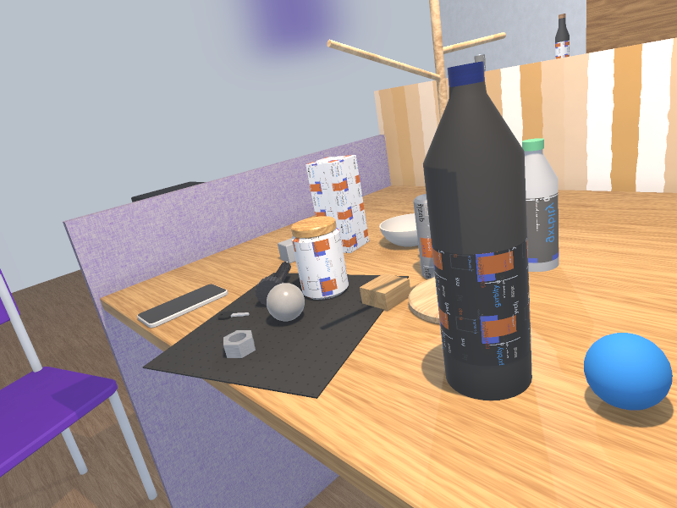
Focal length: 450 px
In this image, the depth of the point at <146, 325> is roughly 0.756 m.
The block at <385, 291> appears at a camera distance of 0.658 m.
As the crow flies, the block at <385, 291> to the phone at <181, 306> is 0.370 m.
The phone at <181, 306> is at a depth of 0.794 m.
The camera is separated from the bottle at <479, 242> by 0.394 m.
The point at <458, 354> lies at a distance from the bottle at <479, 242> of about 0.121 m.
